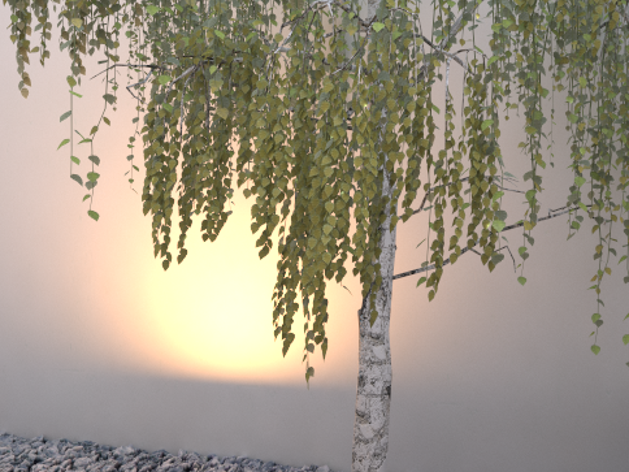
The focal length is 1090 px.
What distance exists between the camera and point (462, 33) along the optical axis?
3.78 metres

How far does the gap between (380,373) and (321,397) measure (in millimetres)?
786

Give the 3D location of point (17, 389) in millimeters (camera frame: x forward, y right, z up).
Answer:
(4739, -1131, -611)

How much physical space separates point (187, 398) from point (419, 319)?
3.28 feet

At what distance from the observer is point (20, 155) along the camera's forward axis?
469 centimetres

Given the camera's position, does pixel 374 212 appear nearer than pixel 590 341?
Yes

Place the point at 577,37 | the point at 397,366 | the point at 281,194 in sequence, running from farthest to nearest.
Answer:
the point at 397,366, the point at 577,37, the point at 281,194

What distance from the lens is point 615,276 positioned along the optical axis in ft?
11.6

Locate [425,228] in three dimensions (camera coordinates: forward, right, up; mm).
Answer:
(3870, 387, 27)

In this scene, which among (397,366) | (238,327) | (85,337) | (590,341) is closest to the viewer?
(590,341)

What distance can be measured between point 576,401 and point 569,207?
0.66m

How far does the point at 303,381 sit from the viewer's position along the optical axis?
413 centimetres

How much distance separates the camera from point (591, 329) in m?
3.59

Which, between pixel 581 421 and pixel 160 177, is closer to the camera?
pixel 160 177

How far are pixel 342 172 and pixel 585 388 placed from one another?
1791mm

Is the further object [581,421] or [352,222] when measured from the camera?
[352,222]

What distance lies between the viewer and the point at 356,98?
89.8 inches

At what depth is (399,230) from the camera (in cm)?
392

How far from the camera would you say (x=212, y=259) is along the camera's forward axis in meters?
4.29

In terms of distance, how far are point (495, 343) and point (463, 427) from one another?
321 millimetres

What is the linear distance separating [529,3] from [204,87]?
0.77 m

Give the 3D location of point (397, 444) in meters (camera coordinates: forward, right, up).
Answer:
(3.95, 0.31, -0.75)

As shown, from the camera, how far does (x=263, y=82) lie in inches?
94.0
